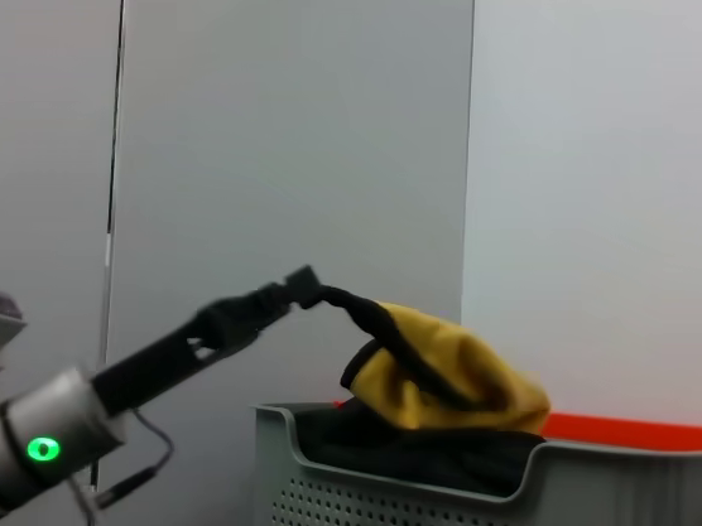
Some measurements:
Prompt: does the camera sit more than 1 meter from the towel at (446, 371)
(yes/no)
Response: No

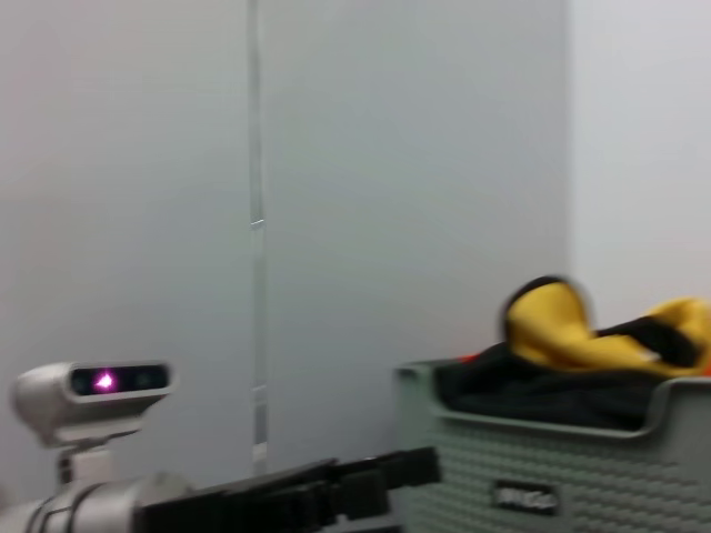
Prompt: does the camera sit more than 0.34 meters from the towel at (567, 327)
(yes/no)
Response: Yes

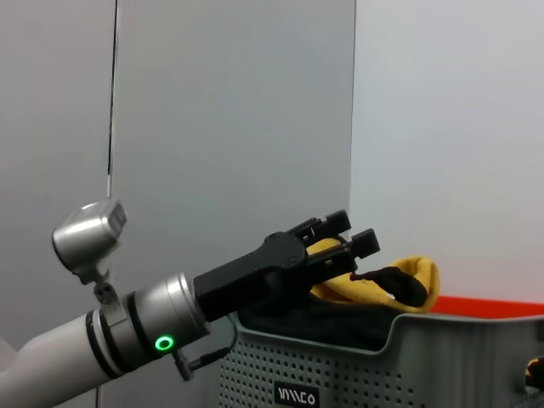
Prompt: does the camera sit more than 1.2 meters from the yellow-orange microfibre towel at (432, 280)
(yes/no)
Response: No

